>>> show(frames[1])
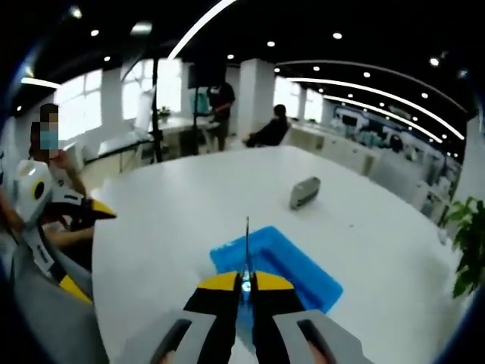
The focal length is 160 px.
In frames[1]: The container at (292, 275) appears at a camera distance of 238 mm.
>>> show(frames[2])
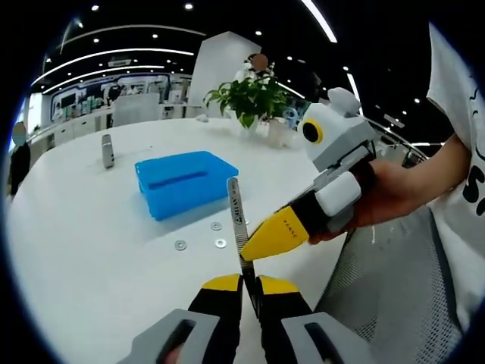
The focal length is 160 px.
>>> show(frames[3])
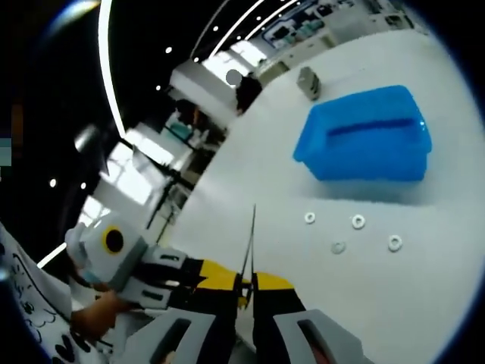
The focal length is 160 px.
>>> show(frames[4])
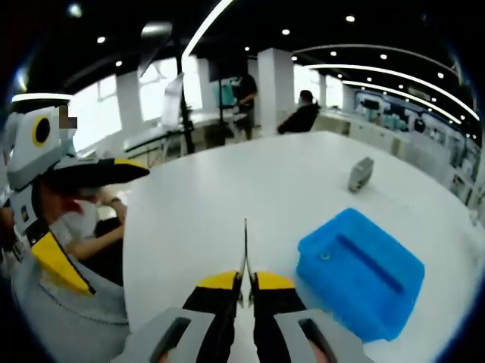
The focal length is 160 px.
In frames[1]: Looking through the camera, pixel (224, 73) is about 1307 mm away.
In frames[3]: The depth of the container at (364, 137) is 178 mm.
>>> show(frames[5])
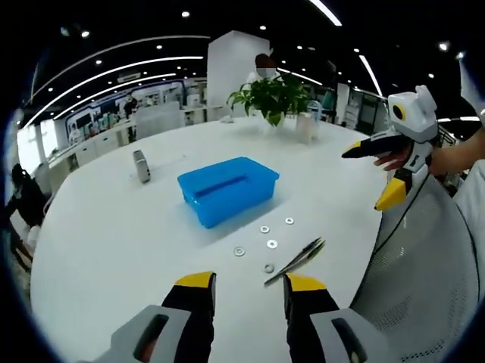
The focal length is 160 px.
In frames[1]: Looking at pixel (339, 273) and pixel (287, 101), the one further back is pixel (287, 101).
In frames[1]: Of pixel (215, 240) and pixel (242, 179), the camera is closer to pixel (215, 240).
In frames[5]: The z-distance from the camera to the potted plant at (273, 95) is 568 mm.
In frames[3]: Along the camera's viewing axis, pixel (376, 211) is 127 mm out.
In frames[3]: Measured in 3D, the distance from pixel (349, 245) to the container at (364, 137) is 159 mm.
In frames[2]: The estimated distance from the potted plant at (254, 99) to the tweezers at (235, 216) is 592 mm.
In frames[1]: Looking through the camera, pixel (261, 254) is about 281 mm away.
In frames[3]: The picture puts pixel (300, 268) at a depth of 165 mm.
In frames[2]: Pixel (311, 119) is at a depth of 143 mm.
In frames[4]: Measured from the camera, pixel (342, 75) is 3664 mm away.
